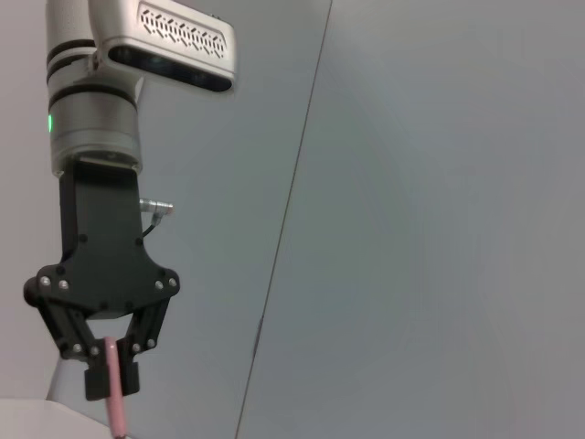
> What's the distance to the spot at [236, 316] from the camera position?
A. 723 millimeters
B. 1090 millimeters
A
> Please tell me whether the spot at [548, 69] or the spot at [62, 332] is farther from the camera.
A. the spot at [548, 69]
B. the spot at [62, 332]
A
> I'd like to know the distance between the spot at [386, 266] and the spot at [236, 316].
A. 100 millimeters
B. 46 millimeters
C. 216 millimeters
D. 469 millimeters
C
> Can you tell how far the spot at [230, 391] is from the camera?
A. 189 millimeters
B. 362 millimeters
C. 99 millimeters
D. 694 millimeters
D
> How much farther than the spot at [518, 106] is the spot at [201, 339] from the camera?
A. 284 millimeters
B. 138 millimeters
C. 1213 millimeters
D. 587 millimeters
B
